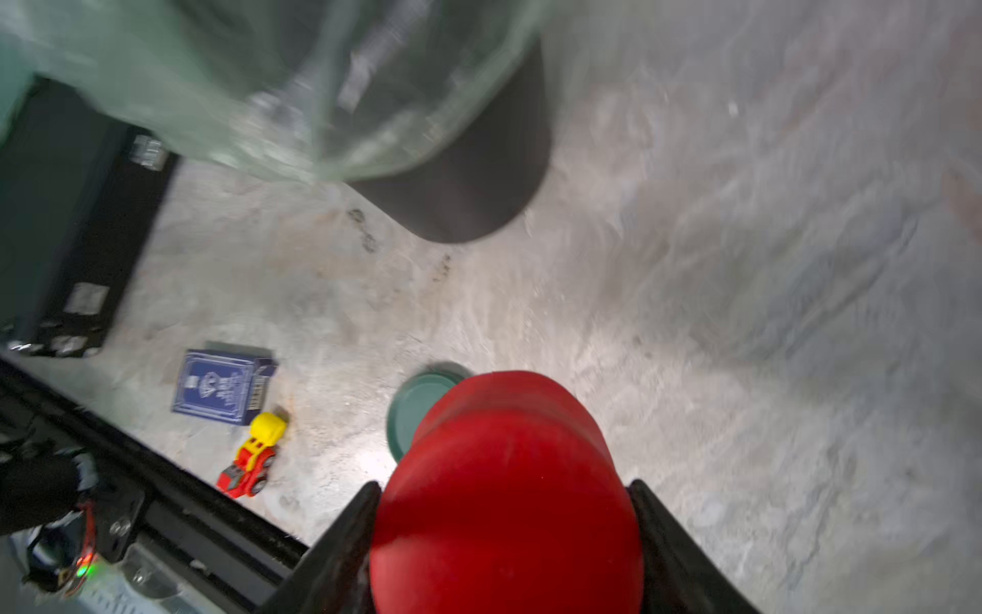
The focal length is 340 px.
Report the distance the blue card box at x=224, y=387 lies ahead of the fingertips along the gripper's heading. I need it in centimetres. Digits only.
Answer: 20.4
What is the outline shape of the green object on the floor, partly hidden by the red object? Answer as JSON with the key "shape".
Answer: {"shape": "round"}
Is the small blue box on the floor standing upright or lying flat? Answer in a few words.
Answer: Lying flat
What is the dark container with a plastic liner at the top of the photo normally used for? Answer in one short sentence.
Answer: It is used for collecting trash.
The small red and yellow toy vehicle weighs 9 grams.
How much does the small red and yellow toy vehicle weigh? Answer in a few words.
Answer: 9 grams
Sideways adjustment for the blue card box at x=224, y=387? I need it in centimetres. Digits only. Positive means right.
Answer: -27.4
